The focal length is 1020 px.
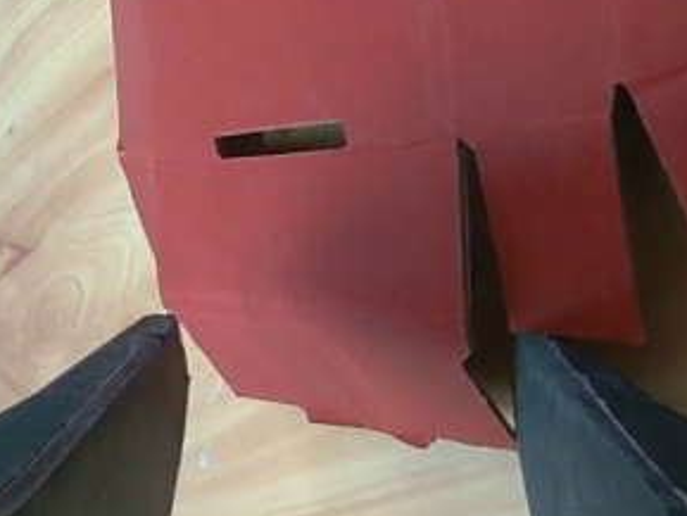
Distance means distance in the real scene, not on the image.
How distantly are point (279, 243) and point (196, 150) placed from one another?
0.02m

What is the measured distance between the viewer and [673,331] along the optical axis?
0.447 ft

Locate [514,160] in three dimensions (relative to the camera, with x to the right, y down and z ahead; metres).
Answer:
(0.021, -0.012, 0.125)

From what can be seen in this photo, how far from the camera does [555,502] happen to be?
133 mm

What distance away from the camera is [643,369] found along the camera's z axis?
0.14 metres

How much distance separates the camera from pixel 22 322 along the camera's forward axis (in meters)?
0.27

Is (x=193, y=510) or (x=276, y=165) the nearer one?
(x=276, y=165)

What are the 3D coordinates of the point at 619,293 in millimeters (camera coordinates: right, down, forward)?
(34, 4, 127)

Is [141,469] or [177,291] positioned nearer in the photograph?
[141,469]

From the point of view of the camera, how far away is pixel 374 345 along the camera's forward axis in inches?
5.82

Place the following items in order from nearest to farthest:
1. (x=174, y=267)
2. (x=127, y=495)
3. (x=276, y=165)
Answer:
(x=127, y=495) < (x=276, y=165) < (x=174, y=267)

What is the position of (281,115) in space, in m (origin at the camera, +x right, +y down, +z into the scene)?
(-0.009, -0.021, 0.147)

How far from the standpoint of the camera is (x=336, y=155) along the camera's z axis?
0.14 m

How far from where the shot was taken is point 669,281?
0.444 feet

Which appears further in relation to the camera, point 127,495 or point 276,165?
point 276,165

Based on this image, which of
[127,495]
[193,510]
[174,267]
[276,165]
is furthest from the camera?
[193,510]

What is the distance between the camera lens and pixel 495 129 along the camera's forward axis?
0.13m

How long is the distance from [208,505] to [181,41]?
10.7cm

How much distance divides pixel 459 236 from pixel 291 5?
41mm

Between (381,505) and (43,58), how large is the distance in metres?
0.14

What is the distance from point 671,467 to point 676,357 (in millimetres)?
48

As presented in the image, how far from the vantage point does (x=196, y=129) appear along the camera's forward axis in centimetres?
15.9
